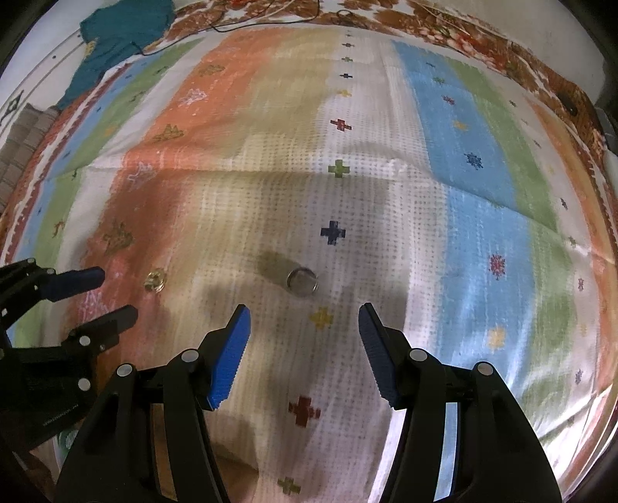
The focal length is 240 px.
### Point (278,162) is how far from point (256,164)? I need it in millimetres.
18 mm

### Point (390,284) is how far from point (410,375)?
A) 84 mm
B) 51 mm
A

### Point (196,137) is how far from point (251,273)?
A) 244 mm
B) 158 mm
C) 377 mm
B

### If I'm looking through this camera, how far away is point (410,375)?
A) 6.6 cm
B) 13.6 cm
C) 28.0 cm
A

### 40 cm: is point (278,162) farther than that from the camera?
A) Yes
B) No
B

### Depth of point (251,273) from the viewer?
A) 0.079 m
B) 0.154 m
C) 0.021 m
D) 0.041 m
B

